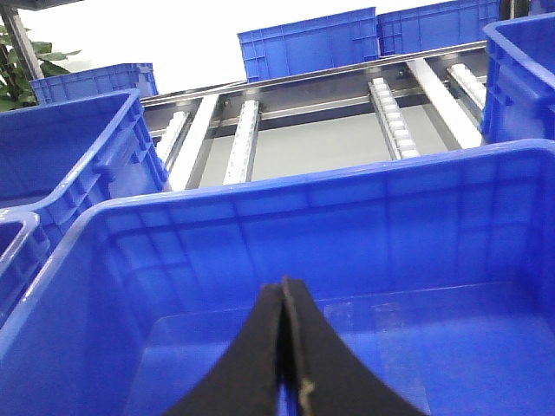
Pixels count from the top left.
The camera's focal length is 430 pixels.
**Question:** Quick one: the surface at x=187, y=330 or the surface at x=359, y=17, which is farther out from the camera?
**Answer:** My answer is the surface at x=359, y=17.

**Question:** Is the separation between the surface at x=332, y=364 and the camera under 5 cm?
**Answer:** No

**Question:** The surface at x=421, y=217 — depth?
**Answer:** 39.8 cm.

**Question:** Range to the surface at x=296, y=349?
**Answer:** Around 8.1 cm.

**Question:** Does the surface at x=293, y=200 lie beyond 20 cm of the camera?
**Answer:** Yes

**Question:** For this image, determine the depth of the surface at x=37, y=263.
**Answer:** Estimated at 40.3 cm.

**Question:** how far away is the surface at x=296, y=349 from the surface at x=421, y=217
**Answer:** Somewhere around 34.4 cm.

